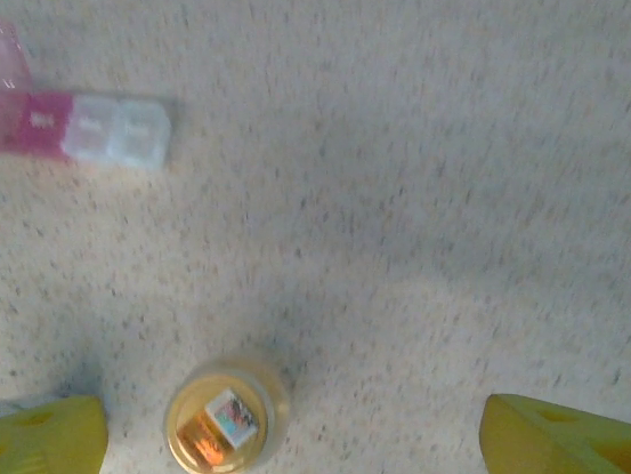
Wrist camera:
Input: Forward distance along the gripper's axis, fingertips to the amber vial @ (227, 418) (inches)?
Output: 1.9 in.
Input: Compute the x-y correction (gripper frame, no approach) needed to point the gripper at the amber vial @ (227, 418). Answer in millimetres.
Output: Left by 22 mm, down by 52 mm.
